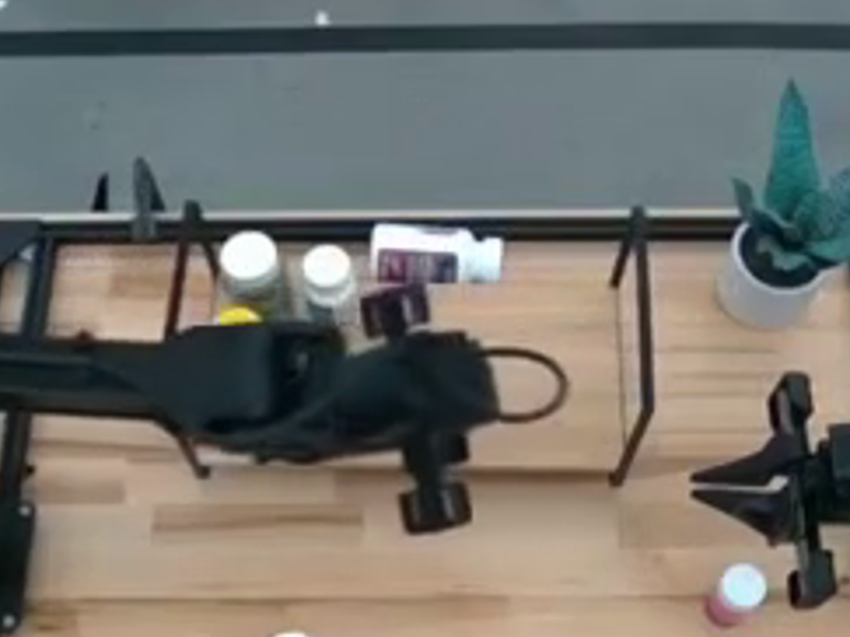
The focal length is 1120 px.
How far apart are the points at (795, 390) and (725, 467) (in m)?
0.083
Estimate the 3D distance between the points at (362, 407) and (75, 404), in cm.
17.3
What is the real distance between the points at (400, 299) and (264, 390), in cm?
17.1
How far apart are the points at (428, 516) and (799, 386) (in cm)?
31.3
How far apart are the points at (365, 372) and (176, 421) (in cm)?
12.1
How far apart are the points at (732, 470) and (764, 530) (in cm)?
5.8
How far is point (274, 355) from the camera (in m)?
0.687
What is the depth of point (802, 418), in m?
0.887
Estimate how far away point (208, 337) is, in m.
0.683
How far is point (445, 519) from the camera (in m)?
0.797
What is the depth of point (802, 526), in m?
0.851
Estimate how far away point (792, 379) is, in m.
0.879
